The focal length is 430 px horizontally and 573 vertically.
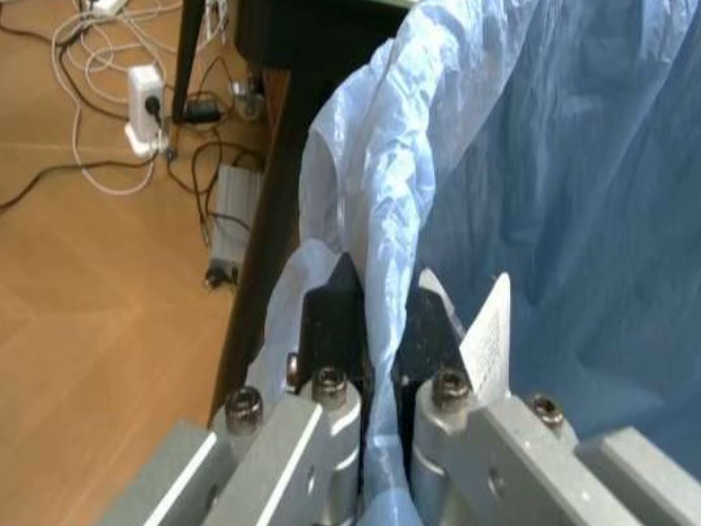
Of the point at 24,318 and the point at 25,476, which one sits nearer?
the point at 25,476

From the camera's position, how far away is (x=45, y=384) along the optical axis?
74.4cm

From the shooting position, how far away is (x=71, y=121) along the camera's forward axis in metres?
1.061

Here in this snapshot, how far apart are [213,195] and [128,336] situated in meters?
0.375

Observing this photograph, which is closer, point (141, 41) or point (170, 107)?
point (170, 107)

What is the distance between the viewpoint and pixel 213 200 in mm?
1098

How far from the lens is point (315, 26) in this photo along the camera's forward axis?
22.6cm

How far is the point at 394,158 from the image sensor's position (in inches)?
4.75

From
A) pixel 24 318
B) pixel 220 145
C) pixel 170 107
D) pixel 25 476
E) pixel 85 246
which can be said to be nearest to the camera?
pixel 25 476

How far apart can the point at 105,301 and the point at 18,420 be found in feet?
0.745

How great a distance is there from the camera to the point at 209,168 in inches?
45.28

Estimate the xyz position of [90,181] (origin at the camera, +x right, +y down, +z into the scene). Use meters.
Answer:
(-0.632, -0.149, 0.991)

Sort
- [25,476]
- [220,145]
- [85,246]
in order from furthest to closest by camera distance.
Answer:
[220,145] > [85,246] > [25,476]

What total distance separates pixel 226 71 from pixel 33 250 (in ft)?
2.335

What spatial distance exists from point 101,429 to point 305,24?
75.1 cm

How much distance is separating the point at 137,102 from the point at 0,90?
0.366 metres

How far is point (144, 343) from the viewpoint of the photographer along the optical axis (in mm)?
849

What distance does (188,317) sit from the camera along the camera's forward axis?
0.914 m

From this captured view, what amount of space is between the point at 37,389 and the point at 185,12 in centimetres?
62.7

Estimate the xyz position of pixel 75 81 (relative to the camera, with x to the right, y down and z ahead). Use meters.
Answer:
(-0.761, -0.375, 1.127)

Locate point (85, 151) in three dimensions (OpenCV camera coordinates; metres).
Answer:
(-0.668, -0.211, 1.027)

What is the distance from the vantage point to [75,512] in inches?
26.27
